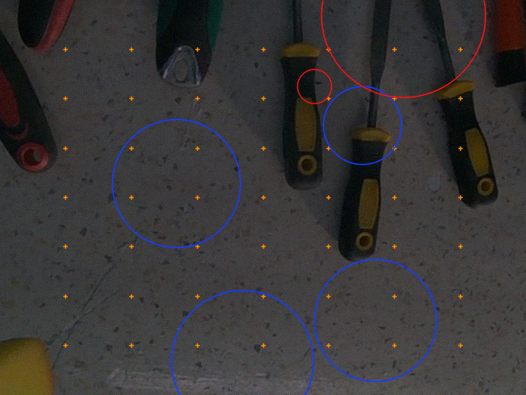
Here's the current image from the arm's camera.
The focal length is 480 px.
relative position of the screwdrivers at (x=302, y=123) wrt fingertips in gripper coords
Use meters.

0.004m right, 0.006m up, 0.125m forward

